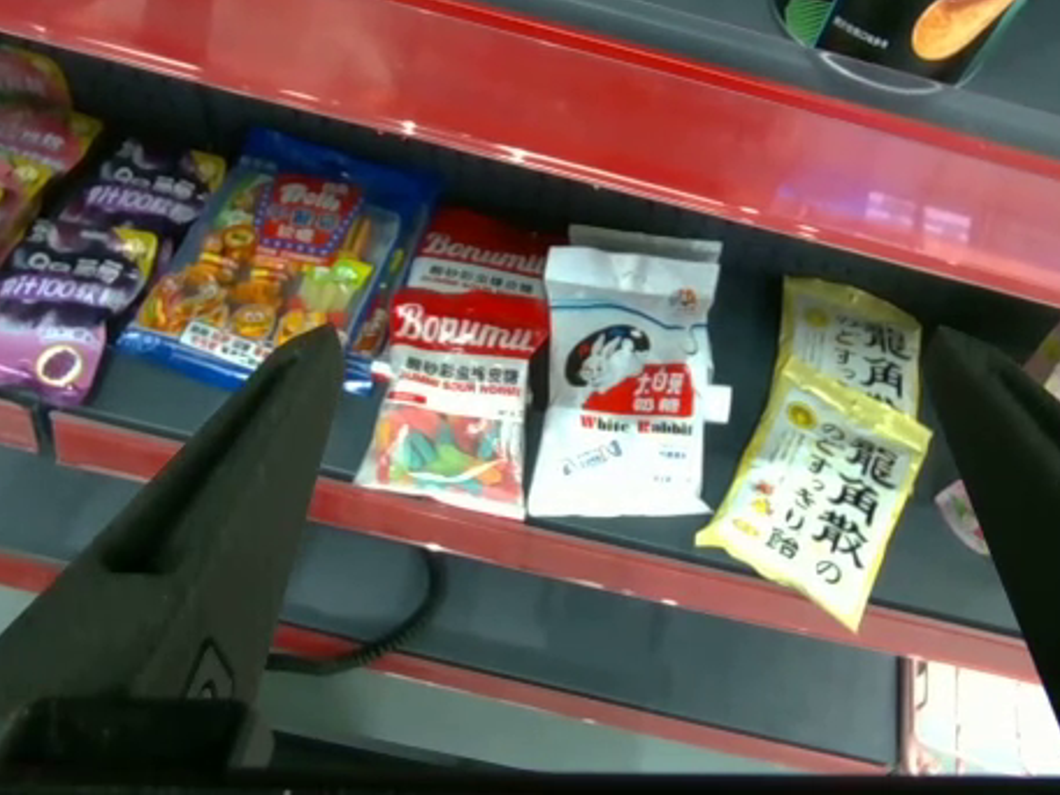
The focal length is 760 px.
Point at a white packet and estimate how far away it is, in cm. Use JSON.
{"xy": [618, 469], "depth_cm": 58.2}
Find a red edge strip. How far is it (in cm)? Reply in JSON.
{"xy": [10, 571], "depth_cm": 90.0}
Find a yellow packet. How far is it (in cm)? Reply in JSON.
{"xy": [836, 455], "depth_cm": 62.1}
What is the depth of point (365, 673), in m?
0.90
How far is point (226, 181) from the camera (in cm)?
64.0
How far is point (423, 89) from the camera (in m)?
0.28
